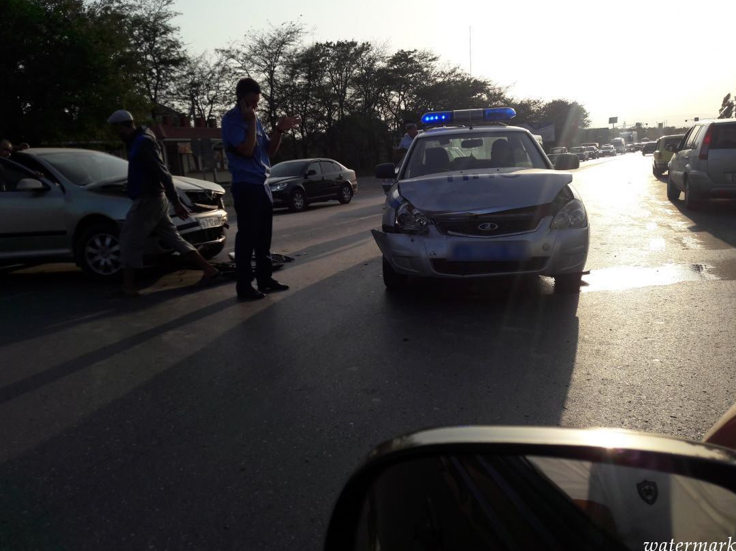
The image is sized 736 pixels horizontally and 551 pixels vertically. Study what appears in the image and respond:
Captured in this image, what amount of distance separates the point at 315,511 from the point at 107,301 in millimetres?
5002

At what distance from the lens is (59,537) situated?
8.32 ft

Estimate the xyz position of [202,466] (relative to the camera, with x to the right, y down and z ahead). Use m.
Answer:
(-0.76, 0.88, 3.07)

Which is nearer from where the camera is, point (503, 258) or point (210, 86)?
point (503, 258)

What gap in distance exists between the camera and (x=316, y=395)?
12.9ft

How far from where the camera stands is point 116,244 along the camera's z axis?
7.78 metres

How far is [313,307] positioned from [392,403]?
8.62 feet

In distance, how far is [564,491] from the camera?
111 centimetres

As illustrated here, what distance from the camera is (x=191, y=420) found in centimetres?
363

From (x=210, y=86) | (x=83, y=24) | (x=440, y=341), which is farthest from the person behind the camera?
(x=210, y=86)

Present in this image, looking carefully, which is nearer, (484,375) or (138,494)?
(138,494)

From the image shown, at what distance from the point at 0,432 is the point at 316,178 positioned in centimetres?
1653

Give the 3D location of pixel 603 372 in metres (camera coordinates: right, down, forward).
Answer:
(1.44, 0.59, 4.06)

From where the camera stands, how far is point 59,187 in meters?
7.87

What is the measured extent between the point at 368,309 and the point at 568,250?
1814 mm

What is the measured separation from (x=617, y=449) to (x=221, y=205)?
8285 millimetres

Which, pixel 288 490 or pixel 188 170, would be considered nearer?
pixel 288 490

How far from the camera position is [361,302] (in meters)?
6.33

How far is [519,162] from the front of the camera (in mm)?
6992

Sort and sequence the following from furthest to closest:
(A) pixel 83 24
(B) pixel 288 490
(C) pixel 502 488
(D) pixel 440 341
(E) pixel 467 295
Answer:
(A) pixel 83 24, (E) pixel 467 295, (D) pixel 440 341, (B) pixel 288 490, (C) pixel 502 488

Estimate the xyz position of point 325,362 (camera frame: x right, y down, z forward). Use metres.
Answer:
(-0.29, 0.59, 4.53)

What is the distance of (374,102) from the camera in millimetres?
52189

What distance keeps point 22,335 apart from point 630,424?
16.2 ft
